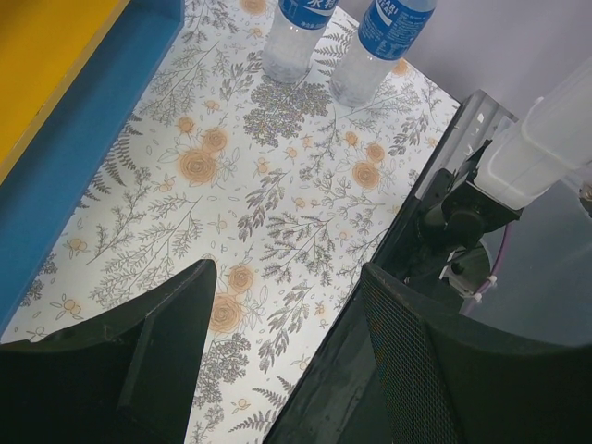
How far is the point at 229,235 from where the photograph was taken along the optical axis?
1.347 feet

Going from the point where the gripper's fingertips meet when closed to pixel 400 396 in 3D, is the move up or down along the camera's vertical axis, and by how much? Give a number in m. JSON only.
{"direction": "down", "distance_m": 0.028}

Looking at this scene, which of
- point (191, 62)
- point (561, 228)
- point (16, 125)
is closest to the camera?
point (16, 125)

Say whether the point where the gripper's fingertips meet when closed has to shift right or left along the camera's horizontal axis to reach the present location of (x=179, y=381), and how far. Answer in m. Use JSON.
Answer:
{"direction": "left", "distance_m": 0.031}

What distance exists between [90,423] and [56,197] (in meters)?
0.36

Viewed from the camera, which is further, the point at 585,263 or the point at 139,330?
the point at 585,263

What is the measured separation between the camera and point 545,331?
492 mm

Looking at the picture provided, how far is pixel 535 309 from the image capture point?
0.50 m

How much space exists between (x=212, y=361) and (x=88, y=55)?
295 mm

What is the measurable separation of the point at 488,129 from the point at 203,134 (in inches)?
17.91

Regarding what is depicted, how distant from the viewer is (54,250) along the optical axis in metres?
0.36

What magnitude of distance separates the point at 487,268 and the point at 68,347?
53.7cm

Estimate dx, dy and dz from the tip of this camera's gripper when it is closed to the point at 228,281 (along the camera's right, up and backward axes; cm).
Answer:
(-6.4, -4.3, -24.5)

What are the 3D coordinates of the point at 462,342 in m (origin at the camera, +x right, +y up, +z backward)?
(0.033, -0.022, -0.068)

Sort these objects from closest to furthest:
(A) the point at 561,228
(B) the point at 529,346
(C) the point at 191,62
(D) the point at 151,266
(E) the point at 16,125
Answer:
(B) the point at 529,346 < (E) the point at 16,125 < (D) the point at 151,266 < (C) the point at 191,62 < (A) the point at 561,228

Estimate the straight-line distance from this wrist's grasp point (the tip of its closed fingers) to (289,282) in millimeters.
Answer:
268

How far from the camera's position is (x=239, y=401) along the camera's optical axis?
36.1cm

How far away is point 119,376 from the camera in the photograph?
69 millimetres

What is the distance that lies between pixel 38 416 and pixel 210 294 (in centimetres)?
9.2

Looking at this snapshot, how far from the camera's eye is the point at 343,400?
38.9cm

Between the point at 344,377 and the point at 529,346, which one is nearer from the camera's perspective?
the point at 529,346

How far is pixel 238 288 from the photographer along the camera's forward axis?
1.296 ft

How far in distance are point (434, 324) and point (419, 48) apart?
0.64 meters

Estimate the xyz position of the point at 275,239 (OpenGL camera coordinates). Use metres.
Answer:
(-0.016, -0.016, -0.425)

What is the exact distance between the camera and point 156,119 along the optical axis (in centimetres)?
42.9

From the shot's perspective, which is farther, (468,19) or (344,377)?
(468,19)

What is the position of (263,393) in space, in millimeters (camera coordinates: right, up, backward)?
(-26, -172, -369)
